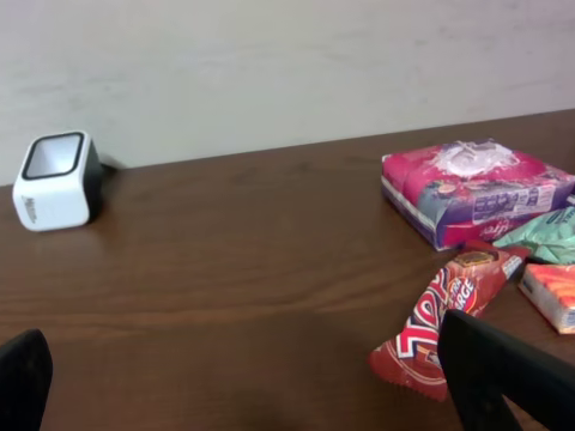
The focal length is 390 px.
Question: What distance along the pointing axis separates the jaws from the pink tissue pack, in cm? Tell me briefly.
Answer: I'd say 24.9 cm.

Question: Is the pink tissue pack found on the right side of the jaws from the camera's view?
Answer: yes

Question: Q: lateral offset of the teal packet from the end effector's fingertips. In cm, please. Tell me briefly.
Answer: Approximately 25.9 cm to the right.

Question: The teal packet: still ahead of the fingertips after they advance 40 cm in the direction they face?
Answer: no

